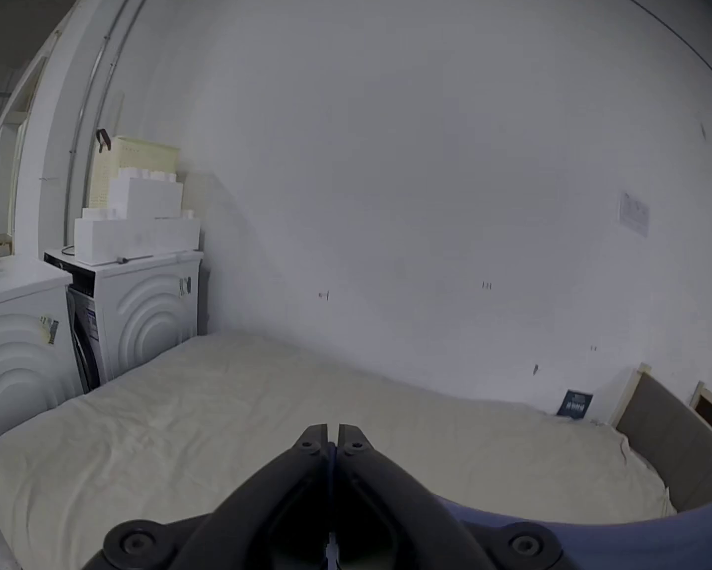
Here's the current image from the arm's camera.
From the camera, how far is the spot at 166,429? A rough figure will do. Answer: 0.54 meters
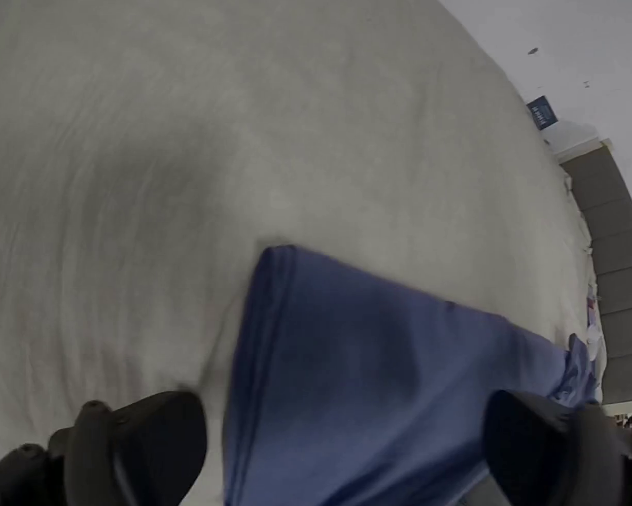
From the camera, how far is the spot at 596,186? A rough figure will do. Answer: 0.84 meters
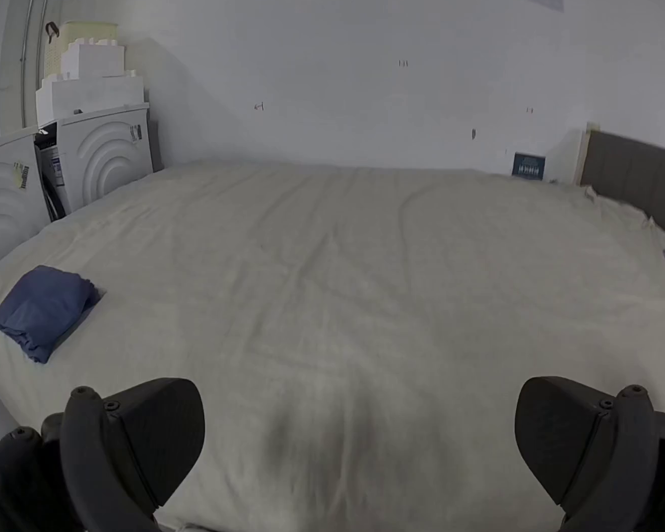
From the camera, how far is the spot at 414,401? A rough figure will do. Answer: 0.25 meters
